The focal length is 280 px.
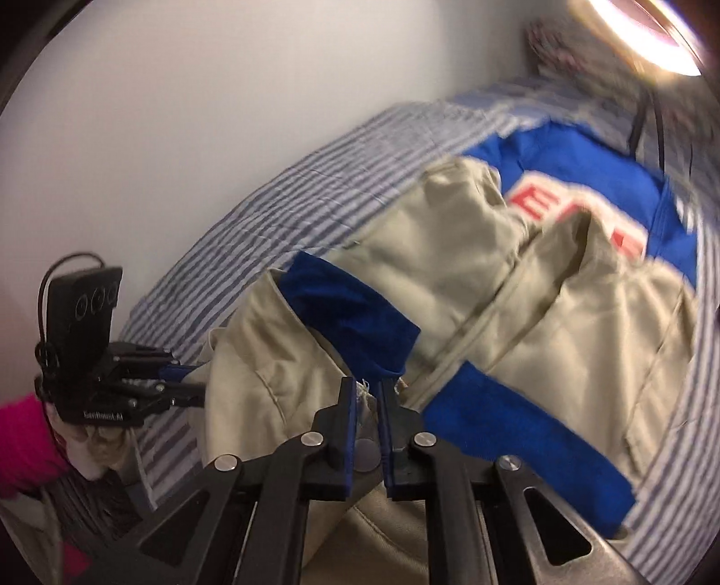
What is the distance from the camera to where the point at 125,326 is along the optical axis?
32.4 cm

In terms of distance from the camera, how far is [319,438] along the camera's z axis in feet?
0.24

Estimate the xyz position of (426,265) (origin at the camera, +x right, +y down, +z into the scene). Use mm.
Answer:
(46, -19, 187)

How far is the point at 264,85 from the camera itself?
1.089 feet

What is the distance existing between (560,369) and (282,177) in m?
0.41

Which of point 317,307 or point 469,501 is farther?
point 317,307

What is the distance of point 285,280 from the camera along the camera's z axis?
177 mm

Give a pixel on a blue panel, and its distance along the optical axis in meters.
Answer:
(351, 315), 0.158 meters

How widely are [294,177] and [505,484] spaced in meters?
0.41

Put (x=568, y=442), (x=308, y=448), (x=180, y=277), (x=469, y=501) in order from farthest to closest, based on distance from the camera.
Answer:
(x=180, y=277)
(x=568, y=442)
(x=308, y=448)
(x=469, y=501)

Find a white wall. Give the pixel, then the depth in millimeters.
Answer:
(178, 112), 281 millimeters

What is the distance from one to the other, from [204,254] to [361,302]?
28.6 centimetres

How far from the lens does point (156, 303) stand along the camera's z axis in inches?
12.62

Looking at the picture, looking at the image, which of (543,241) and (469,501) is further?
(543,241)

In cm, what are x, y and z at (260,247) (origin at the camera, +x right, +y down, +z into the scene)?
(-11.1, -5.1, 29.3)

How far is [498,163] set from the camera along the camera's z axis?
0.25 metres

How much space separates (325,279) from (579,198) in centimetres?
25.4

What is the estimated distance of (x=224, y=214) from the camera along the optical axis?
0.42 m

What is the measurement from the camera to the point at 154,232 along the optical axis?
14.08 inches
